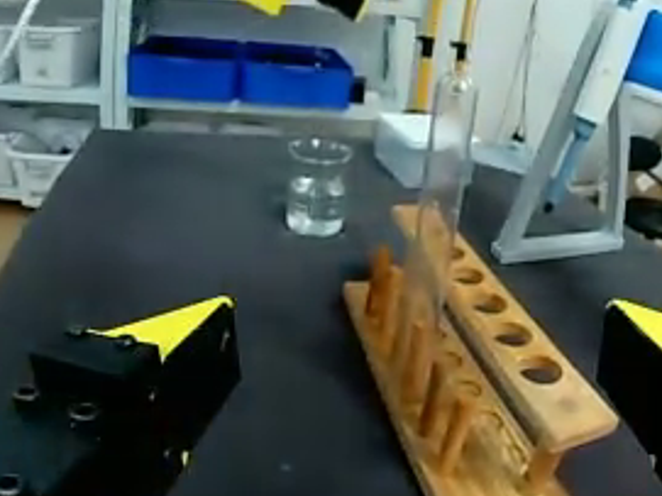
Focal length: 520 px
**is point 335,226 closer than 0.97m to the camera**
Yes.

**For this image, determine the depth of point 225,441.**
About 0.290m.

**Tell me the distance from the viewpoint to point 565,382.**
About 0.222m.

